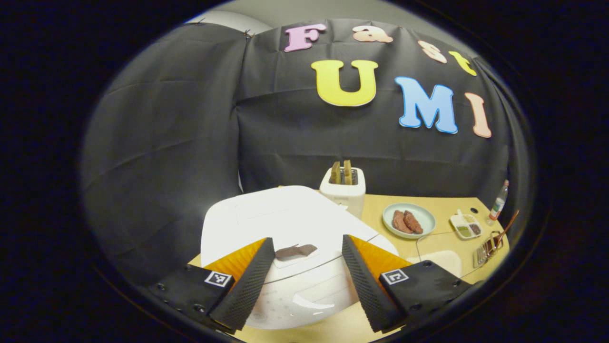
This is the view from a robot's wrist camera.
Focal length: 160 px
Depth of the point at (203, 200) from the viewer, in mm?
about 745 mm

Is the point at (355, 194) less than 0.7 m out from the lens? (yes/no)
yes

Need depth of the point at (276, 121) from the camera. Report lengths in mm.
about 823 mm

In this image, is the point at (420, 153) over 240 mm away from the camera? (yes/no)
yes

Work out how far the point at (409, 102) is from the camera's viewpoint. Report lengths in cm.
about 52.8 cm

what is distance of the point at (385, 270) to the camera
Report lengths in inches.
about 2.9 in

